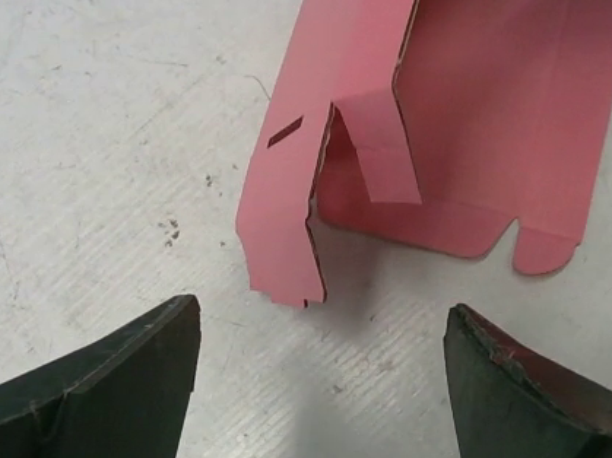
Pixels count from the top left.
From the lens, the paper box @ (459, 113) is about 22.4 centimetres away.
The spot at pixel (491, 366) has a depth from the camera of 9.8 centimetres.
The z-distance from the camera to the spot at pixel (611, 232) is 19.7 centimetres.
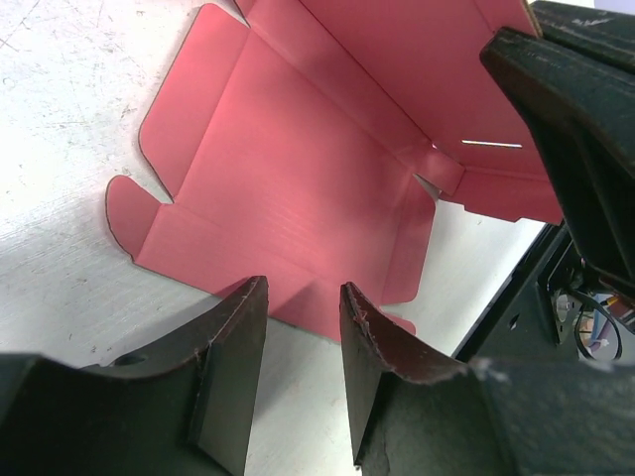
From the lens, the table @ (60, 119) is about 11.3 centimetres away.
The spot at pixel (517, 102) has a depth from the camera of 11.9 centimetres.
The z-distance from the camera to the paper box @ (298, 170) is 17.0 centimetres.
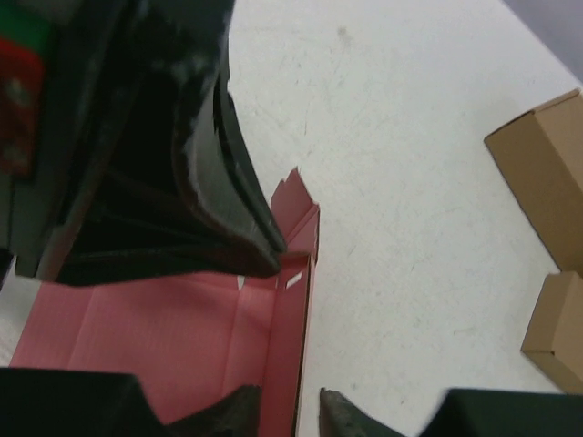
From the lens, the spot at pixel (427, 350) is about 25.3 centimetres away.
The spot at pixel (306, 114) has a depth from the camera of 26.0 centimetres.
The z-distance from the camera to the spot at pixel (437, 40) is 34.6 centimetres.
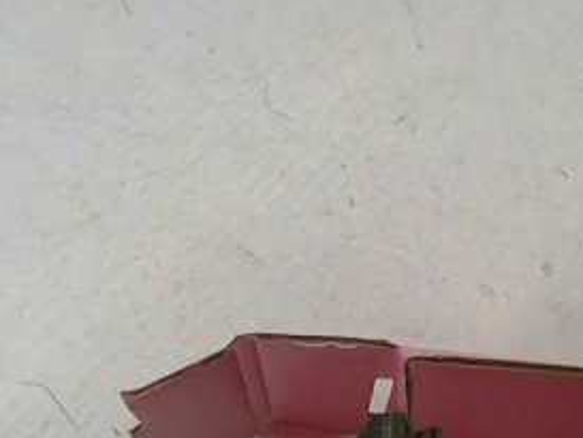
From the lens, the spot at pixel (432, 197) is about 26.7 centimetres away.
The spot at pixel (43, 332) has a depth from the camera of 24.2 centimetres.
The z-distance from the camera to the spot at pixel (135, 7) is 30.9 centimetres.
